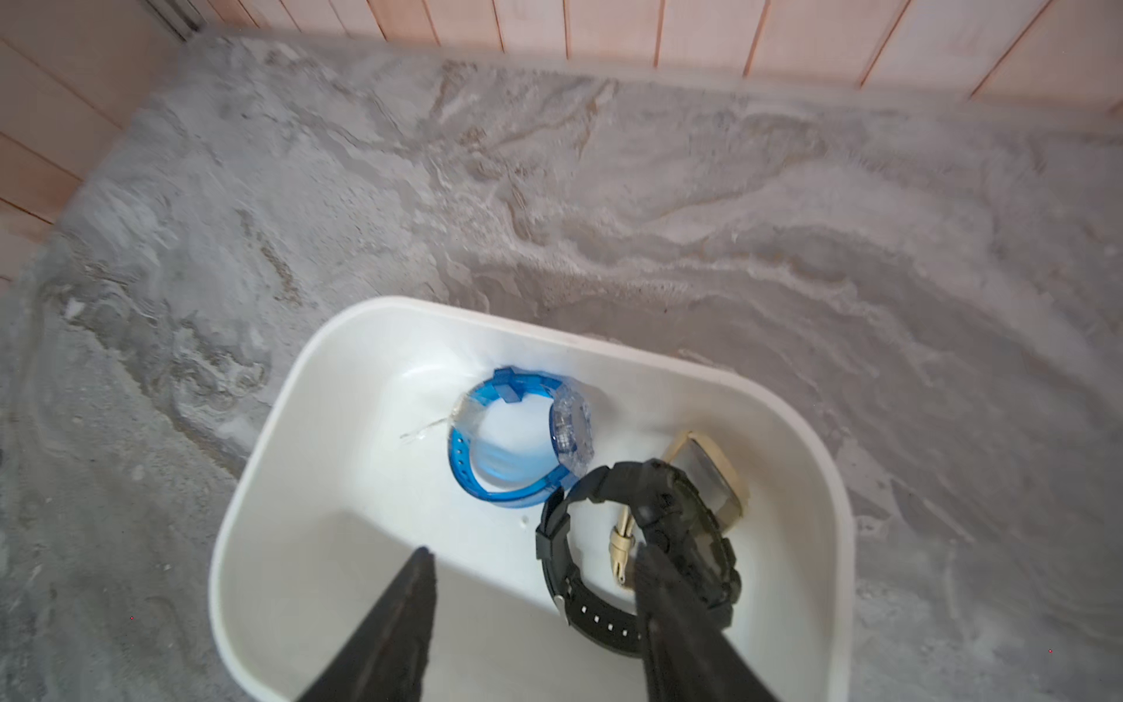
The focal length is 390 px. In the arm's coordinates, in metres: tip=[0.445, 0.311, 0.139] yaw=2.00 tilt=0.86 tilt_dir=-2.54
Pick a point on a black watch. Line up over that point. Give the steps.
Black watch: pixel (649, 486)
Where the gripper would land: (586, 540)
Error right in the image ≈ 0.032 m
Error up in the image ≈ 0.022 m
Image right, in the arm's axes = (cos(yaw), sin(yaw)) = (cos(2.00), sin(2.00)) = (-0.416, 0.909)
Image up, in the arm's axes = (-sin(yaw), cos(yaw)) = (-0.909, -0.416)
Move = error right * image right + error up * image up = 0.032 * (-0.416, 0.909) + 0.022 * (-0.909, -0.416) = (-0.033, 0.020) m
Target = tip + move = (0.445, 0.311) + (-0.033, 0.020) = (0.412, 0.331) m
Length of the move = sqrt((-0.033)^2 + 0.020^2) = 0.039 m
Lined up before the move (within 0.02 m)? 0.039 >= 0.02, so no
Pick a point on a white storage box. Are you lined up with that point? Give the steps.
White storage box: pixel (348, 493)
Where the gripper would land: (586, 540)
Error right in the image ≈ -0.132 m
Error up in the image ≈ 0.021 m
Image right, in the arm's axes = (cos(yaw), sin(yaw)) = (cos(2.00), sin(2.00)) = (-0.416, 0.909)
Image up, in the arm's axes = (-sin(yaw), cos(yaw)) = (-0.909, -0.416)
Move = error right * image right + error up * image up = -0.132 * (-0.416, 0.909) + 0.021 * (-0.909, -0.416) = (0.036, -0.129) m
Target = tip + move = (0.445, 0.311) + (0.036, -0.129) = (0.481, 0.182) m
Length of the move = sqrt(0.036^2 + (-0.129)^2) = 0.134 m
Lined up (within 0.02 m)? 0.134 >= 0.02, so no
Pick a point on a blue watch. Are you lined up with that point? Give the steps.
Blue watch: pixel (512, 384)
Where the gripper would land: (586, 540)
Error right in the image ≈ -0.036 m
Error up in the image ≈ 0.075 m
Image right, in the arm's axes = (cos(yaw), sin(yaw)) = (cos(2.00), sin(2.00)) = (-0.416, 0.909)
Image up, in the arm's axes = (-sin(yaw), cos(yaw)) = (-0.909, -0.416)
Move = error right * image right + error up * image up = -0.036 * (-0.416, 0.909) + 0.075 * (-0.909, -0.416) = (-0.053, -0.064) m
Target = tip + move = (0.445, 0.311) + (-0.053, -0.064) = (0.392, 0.247) m
Length of the move = sqrt((-0.053)^2 + (-0.064)^2) = 0.083 m
Lined up (within 0.02 m)? 0.083 >= 0.02, so no
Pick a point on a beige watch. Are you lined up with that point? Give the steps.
Beige watch: pixel (696, 454)
Where the gripper would land: (586, 540)
Error right in the image ≈ 0.056 m
Error up in the image ≈ 0.037 m
Image right, in the arm's axes = (cos(yaw), sin(yaw)) = (cos(2.00), sin(2.00)) = (-0.416, 0.909)
Image up, in the arm's axes = (-sin(yaw), cos(yaw)) = (-0.909, -0.416)
Move = error right * image right + error up * image up = 0.056 * (-0.416, 0.909) + 0.037 * (-0.909, -0.416) = (-0.057, 0.036) m
Target = tip + move = (0.445, 0.311) + (-0.057, 0.036) = (0.388, 0.347) m
Length of the move = sqrt((-0.057)^2 + 0.036^2) = 0.067 m
Lined up (within 0.02 m)? 0.067 >= 0.02, so no
